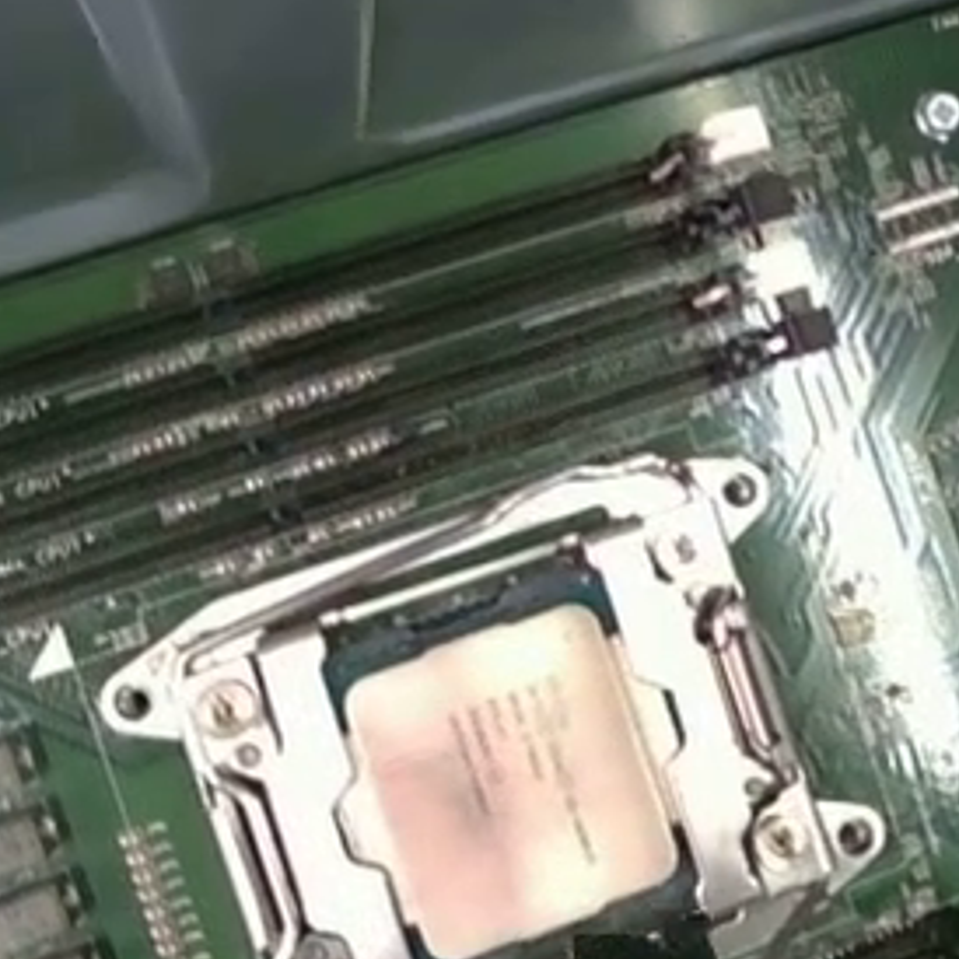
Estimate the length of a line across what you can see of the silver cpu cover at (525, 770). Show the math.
Real size ≈ 8.2 cm
Edge pixels: (233, 872), (769, 687)
Apparent size = √((769 - 233)² + (872 - 687)²) = 567 px
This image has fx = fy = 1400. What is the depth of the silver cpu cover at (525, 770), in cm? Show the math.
Depth = focal length × real size / apparent size = 1400 × 8.2 / 567 = 20.2 cm
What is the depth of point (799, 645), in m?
0.214
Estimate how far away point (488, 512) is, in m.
0.203
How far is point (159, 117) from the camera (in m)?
0.165
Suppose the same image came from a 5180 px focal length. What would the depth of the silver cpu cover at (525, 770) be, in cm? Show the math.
Depth = focal length × real size / apparent size = 5180 × 8.2 / 567 = 74.9 cm
